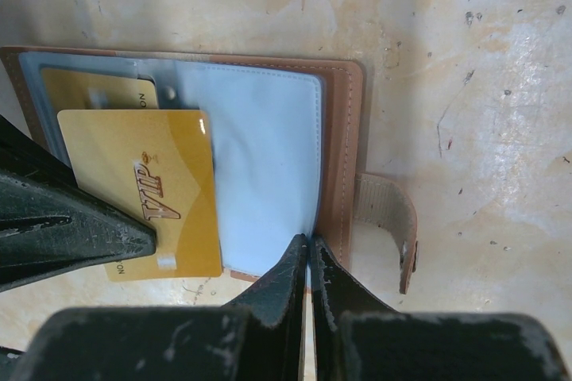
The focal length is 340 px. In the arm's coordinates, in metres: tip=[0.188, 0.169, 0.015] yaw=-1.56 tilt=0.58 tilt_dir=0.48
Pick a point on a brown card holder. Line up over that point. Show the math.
Brown card holder: at (362, 198)
Where the gripper would land: (313, 234)
Offset right in the image ≈ 0.021 m
Offset up in the image ≈ 0.020 m
Image right, in the arm's axes = (cos(yaw), sin(yaw)) = (cos(-1.56), sin(-1.56)) = (0.011, -1.000)
Image up, in the arm's axes = (-sin(yaw), cos(yaw)) = (1.000, 0.011)
Move = offset right × image right + offset up × image up = 0.021 × (0.011, -1.000) + 0.020 × (1.000, 0.011) = (0.020, -0.021) m
Target = tip + move = (0.188, 0.169) + (0.020, -0.021) = (0.208, 0.148) m
Distance to move = √(0.020² + (-0.021)²) = 0.029 m
Lined up already (within 0.02 m)? 0.029 ≥ 0.02, so no
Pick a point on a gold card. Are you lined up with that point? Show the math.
Gold card: at (79, 90)
Where the gripper would land: (313, 234)
Offset right in the image ≈ -0.095 m
Offset up in the image ≈ 0.061 m
Image right, in the arm's axes = (cos(yaw), sin(yaw)) = (cos(-1.56), sin(-1.56)) = (0.011, -1.000)
Image up, in the arm's axes = (-sin(yaw), cos(yaw)) = (1.000, 0.011)
Move = offset right × image right + offset up × image up = -0.095 × (0.011, -1.000) + 0.061 × (1.000, 0.011) = (0.060, 0.096) m
Target = tip + move = (0.188, 0.169) + (0.060, 0.096) = (0.248, 0.265) m
Distance to move = √(0.060² + 0.096²) = 0.113 m
Lined up (within 0.02 m)? 0.113 ≥ 0.02, so no
